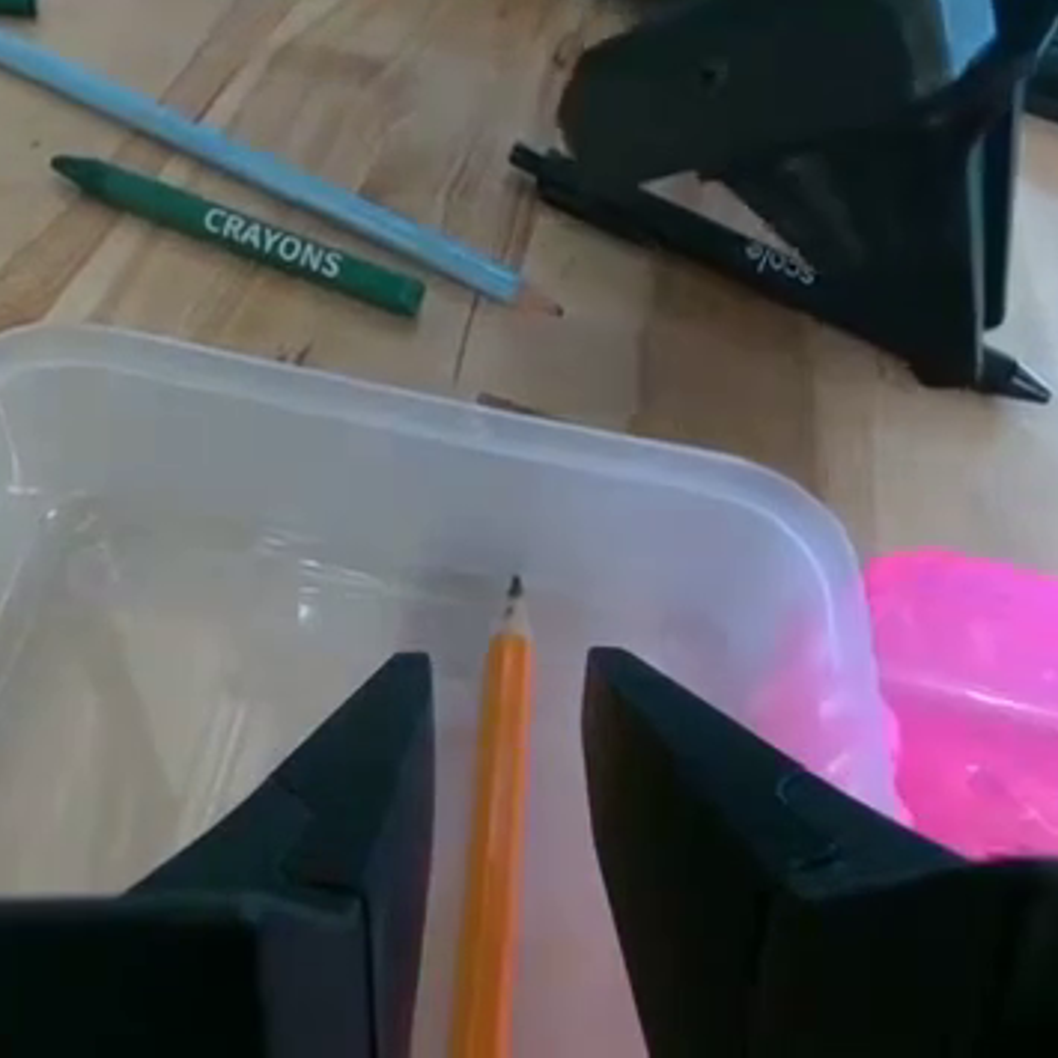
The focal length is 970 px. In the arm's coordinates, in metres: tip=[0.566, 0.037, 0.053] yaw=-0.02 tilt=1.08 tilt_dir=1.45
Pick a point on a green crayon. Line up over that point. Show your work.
Green crayon: at (236, 230)
Going straight down, the gripper lands at: (424, 847)
Offset right in the picture ≈ -0.044 m
Offset up in the picture ≈ 0.128 m
Picture right, in the arm's axes = (cos(yaw), sin(yaw)) = (cos(-0.02), sin(-0.02)) = (1.000, -0.020)
Picture up, in the arm's axes = (-sin(yaw), cos(yaw)) = (0.020, 1.000)
Move = offset right * picture right + offset up * picture up = -0.044 * (1.000, -0.020) + 0.128 * (0.020, 1.000) = (-0.041, 0.129) m
New position = tip + move = (0.566, 0.037) + (-0.041, 0.129) = (0.525, 0.166) m
Distance to move = sqrt((-0.041)^2 + 0.129^2) = 0.135 m
Lined up to begin with (within 0.02 m)? 0.135 >= 0.02, so no
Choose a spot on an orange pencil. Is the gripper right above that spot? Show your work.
Orange pencil: at (490, 791)
Going straight down, the gripper lands at: (424, 847)
Offset right in the picture ≈ 0.009 m
Offset up in the picture ≈ 0.007 m
Picture right, in the arm's axes = (cos(yaw), sin(yaw)) = (cos(-0.02), sin(-0.02)) = (1.000, -0.020)
Picture up, in the arm's axes = (-sin(yaw), cos(yaw)) = (0.020, 1.000)
Move = offset right * picture right + offset up * picture up = 0.009 * (1.000, -0.020) + 0.007 * (0.020, 1.000) = (0.009, 0.007) m
New position = tip + move = (0.566, 0.037) + (0.009, 0.007) = (0.575, 0.044) m
Distance to move = sqrt(0.009^2 + 0.007^2) = 0.011 m
Lined up (within 0.02 m)? 0.011 < 0.02, so yes
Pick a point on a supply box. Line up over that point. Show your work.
Supply box: at (37, 433)
Going straight down, the gripper lands at: (424, 847)
Offset right in the picture ≈ -0.066 m
Offset up in the picture ≈ 0.053 m
Picture right, in the arm's axes = (cos(yaw), sin(yaw)) = (cos(-0.02), sin(-0.02)) = (1.000, -0.020)
Picture up, in the arm's axes = (-sin(yaw), cos(yaw)) = (0.020, 1.000)
Move = offset right * picture right + offset up * picture up = -0.066 * (1.000, -0.020) + 0.053 * (0.020, 1.000) = (-0.065, 0.054) m
New position = tip + move = (0.566, 0.037) + (-0.065, 0.054) = (0.501, 0.091) m
Distance to move = sqrt((-0.065)^2 + 0.054^2) = 0.085 m
Lined up to begin with (within 0.02 m)? 0.085 >= 0.02, so no
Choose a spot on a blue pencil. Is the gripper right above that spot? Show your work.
Blue pencil: at (245, 165)
Going straight down, the gripper lands at: (424, 847)
Offset right in the picture ≈ -0.044 m
Offset up in the picture ≈ 0.155 m
Picture right, in the arm's axes = (cos(yaw), sin(yaw)) = (cos(-0.02), sin(-0.02)) = (1.000, -0.020)
Picture up, in the arm's axes = (-sin(yaw), cos(yaw)) = (0.020, 1.000)
Move = offset right * picture right + offset up * picture up = -0.044 * (1.000, -0.020) + 0.155 * (0.020, 1.000) = (-0.041, 0.156) m
New position = tip + move = (0.566, 0.037) + (-0.041, 0.156) = (0.525, 0.193) m
Distance to move = sqrt((-0.041)^2 + 0.156^2) = 0.161 m
Lined up (within 0.02 m)? 0.161 >= 0.02, so no
